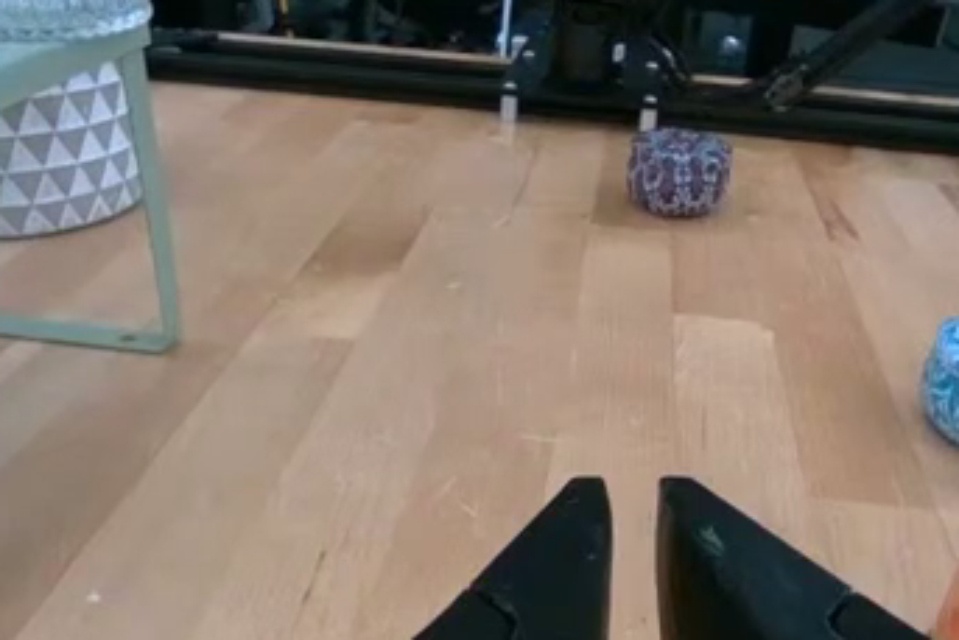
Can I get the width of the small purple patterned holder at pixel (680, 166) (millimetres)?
approximately 58 millimetres
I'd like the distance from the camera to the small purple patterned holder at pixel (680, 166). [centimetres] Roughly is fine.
approximately 53 centimetres
